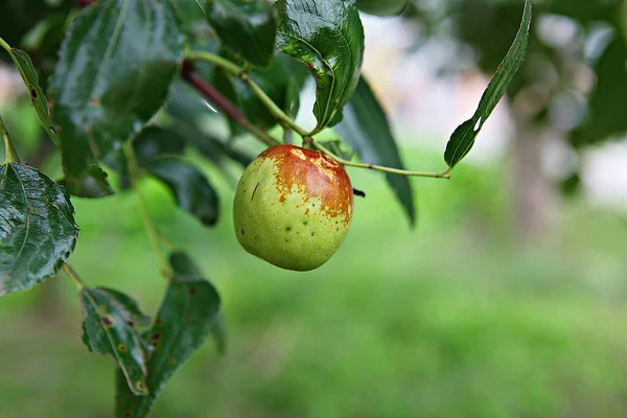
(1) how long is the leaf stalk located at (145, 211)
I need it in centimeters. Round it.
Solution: 5 cm.
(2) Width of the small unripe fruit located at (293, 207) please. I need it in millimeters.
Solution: 30 mm.
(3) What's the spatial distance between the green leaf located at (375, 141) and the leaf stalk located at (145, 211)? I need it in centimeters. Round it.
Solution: 8 cm.
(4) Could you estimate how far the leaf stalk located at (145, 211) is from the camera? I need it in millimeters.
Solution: 339 mm.
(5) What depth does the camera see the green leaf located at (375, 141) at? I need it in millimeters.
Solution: 345 mm.
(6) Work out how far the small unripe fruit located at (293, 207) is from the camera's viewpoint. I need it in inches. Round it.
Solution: 10 in.
